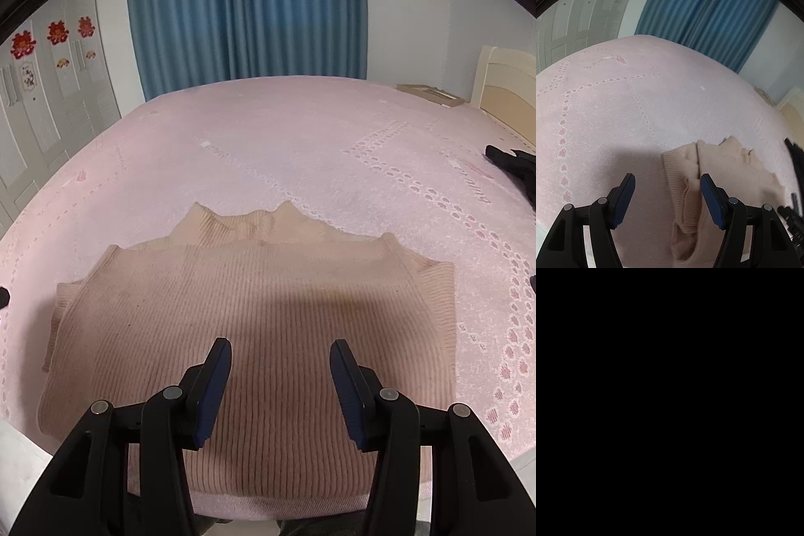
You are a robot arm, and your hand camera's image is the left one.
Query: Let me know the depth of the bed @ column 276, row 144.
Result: It's 45.7 centimetres away.
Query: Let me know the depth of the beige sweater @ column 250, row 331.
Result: It's 17.9 centimetres away.
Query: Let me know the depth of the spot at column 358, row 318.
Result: It's 18.0 centimetres away.
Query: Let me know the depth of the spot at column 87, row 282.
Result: It's 22.1 centimetres away.
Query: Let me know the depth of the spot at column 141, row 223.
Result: It's 33.2 centimetres away.
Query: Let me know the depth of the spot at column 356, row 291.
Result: It's 20.1 centimetres away.
